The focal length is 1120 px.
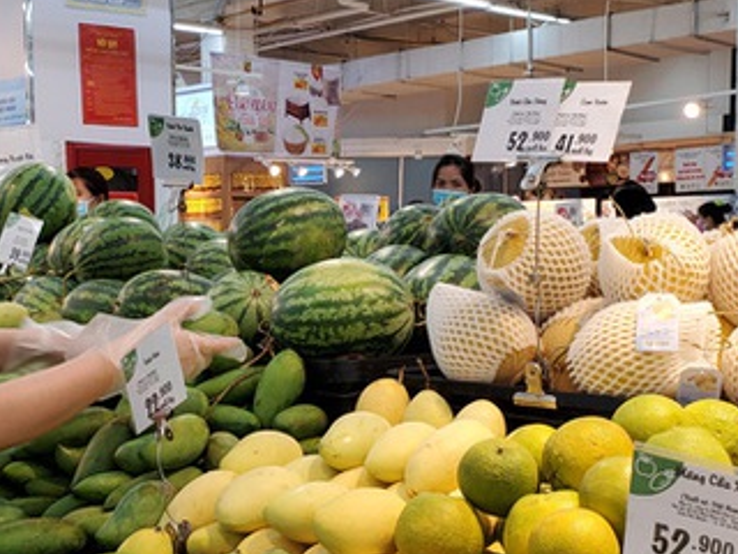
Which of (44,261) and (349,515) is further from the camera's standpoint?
(44,261)

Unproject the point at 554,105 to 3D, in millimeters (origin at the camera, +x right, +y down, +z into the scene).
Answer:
(331, -307, 2108)

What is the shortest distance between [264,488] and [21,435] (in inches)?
16.0

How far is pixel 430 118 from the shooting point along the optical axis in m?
21.2

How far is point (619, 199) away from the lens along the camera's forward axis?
23.7 feet

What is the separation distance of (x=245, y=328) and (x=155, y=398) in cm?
68

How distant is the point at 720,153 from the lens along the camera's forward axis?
15.5 meters

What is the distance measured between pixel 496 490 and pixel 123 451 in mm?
797

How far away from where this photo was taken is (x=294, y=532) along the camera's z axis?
5.63 ft

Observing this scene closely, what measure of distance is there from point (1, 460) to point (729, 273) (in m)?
1.44

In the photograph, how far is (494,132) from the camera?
2175 millimetres

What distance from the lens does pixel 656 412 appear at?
65.9 inches

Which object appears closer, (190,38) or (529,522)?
(529,522)

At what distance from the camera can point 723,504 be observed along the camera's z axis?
1.16 m

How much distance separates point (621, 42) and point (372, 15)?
3.87 metres

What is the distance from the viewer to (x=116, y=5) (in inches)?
230

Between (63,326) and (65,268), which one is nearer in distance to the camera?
(63,326)

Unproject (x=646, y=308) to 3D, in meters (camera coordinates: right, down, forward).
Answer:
(0.47, 0.06, 1.96)

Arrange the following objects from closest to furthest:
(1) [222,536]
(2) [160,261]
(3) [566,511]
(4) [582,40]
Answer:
(3) [566,511] < (1) [222,536] < (2) [160,261] < (4) [582,40]

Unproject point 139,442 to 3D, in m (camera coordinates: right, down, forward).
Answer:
(-0.43, 0.31, 2.05)

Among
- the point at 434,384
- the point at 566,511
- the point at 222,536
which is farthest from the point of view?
the point at 434,384

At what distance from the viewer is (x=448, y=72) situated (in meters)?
19.0

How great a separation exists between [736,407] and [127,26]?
478cm
